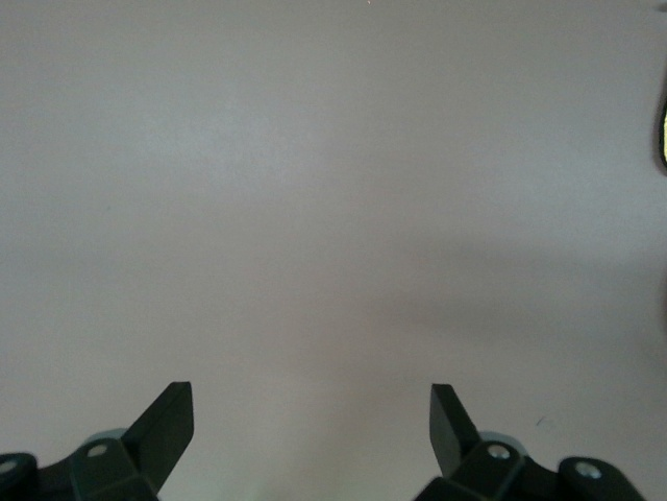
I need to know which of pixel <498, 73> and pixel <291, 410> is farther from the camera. pixel <291, 410>
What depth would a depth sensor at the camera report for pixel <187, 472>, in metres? 0.681 metres
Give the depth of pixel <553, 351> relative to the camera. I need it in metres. 0.623 metres
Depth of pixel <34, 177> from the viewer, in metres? 0.615 metres
